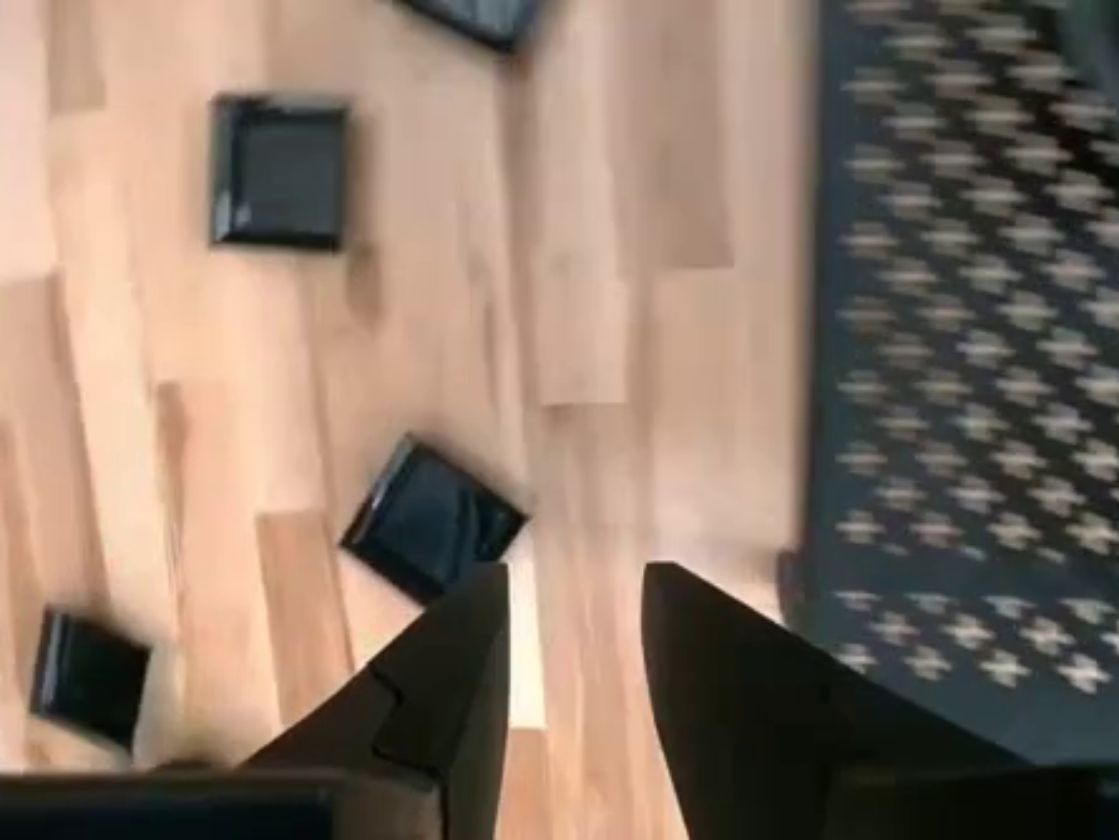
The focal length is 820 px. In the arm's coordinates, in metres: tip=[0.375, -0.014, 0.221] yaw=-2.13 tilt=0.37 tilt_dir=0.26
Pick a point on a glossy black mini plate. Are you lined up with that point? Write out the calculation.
Glossy black mini plate: at (433, 526)
Going straight down, the gripper lands at: (691, 443)
Error right in the image ≈ -0.105 m
Error up in the image ≈ -0.039 m
Image right, in the arm's axes = (cos(yaw), sin(yaw)) = (cos(-2.13), sin(-2.13)) = (-0.531, -0.848)
Image up, in the arm's axes = (-sin(yaw), cos(yaw)) = (0.848, -0.531)
Move = error right * image right + error up * image up = -0.105 * (-0.531, -0.848) + (-0.039) * (0.848, -0.531) = (0.023, 0.110) m
Target = tip + move = (0.375, -0.014) + (0.023, 0.110) = (0.398, 0.096) m
Distance to move = sqrt(0.023^2 + 0.110^2) = 0.112 m
Lined up (within 0.02 m)? 0.112 >= 0.02, so no
